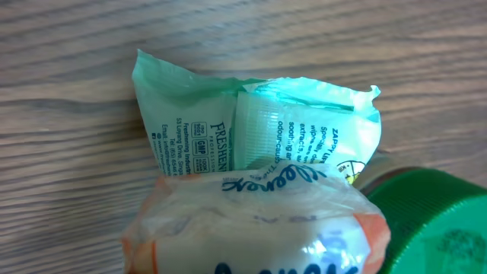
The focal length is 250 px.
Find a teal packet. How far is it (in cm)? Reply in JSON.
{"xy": [229, 124], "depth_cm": 9.2}
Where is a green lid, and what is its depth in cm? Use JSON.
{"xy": [431, 205], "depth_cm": 10.0}
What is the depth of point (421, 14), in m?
0.15
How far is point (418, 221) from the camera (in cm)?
9.8
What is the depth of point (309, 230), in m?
0.06
